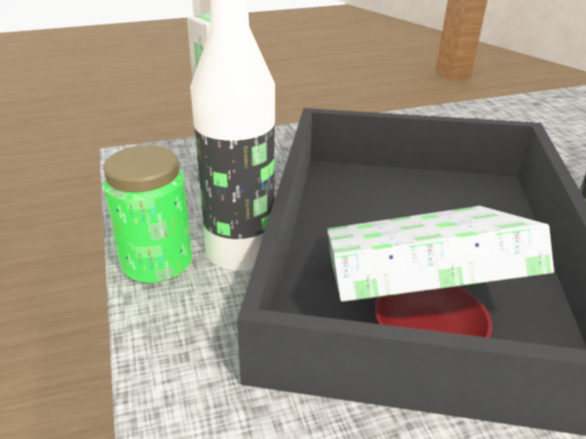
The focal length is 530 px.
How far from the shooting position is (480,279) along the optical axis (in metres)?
0.41

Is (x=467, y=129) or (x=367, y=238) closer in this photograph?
(x=367, y=238)

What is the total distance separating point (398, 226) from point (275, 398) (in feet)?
0.64

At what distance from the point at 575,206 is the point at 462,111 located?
16.21 inches

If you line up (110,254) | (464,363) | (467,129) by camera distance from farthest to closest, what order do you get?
(467,129)
(110,254)
(464,363)

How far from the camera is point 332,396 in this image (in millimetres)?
426

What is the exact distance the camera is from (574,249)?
20.51 inches

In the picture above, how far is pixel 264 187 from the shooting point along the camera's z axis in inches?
20.21

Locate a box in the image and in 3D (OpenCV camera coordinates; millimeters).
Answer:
(437, 252), at (108, 24, 405)

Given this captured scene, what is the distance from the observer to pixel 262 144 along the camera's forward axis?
19.11 inches

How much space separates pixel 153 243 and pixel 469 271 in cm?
28.1

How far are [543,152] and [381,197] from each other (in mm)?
188

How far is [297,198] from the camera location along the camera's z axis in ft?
2.05

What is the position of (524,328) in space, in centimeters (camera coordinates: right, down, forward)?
(20.8, 9.8, 49.3)

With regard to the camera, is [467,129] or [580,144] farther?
[580,144]

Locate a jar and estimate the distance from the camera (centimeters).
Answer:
(148,212), 48.1 centimeters

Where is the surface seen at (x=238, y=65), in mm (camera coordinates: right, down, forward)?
(-46, -129, 444)

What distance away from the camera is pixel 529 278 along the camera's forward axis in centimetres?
55.1

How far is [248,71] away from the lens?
449mm
